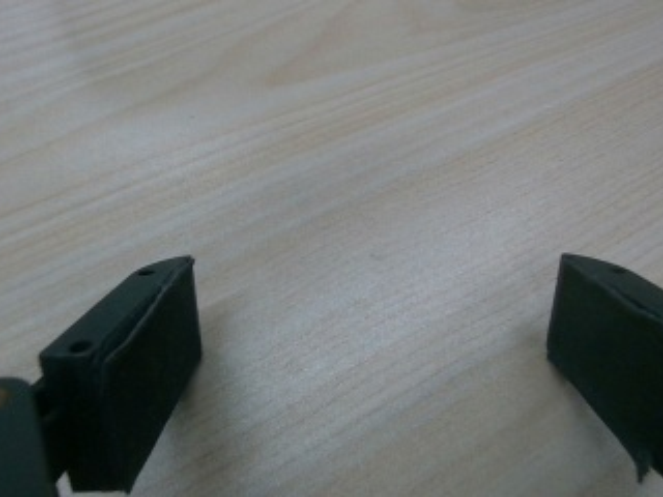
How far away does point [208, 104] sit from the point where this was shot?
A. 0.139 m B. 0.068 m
A.
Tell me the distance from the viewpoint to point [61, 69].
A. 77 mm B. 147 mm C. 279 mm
B.
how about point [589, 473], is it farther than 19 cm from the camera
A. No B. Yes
A.
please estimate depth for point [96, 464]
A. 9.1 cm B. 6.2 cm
B.
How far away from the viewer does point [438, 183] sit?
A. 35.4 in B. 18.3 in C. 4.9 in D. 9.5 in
C.
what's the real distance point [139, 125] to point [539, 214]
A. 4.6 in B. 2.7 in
A.
